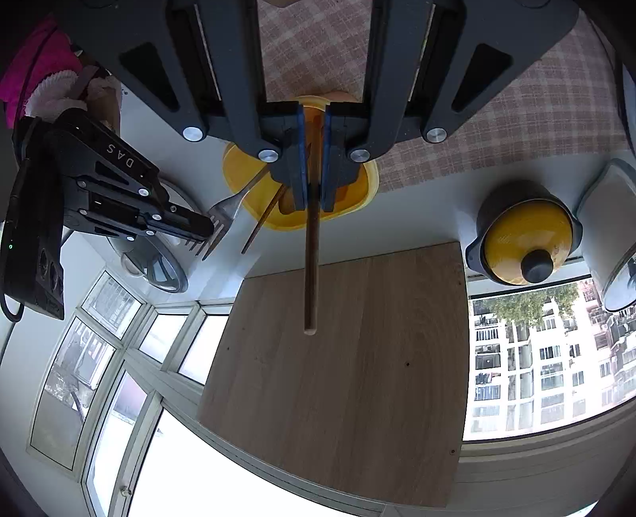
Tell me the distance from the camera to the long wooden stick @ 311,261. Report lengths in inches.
4.2 in.
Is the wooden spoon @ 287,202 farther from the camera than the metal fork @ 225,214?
Yes.
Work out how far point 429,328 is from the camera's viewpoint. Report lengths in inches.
12.6 in.
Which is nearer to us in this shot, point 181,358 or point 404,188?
Point 404,188.
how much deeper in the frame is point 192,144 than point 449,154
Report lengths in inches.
3.9 in.
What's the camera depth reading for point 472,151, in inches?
9.9 in.
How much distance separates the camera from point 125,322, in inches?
49.3 in.
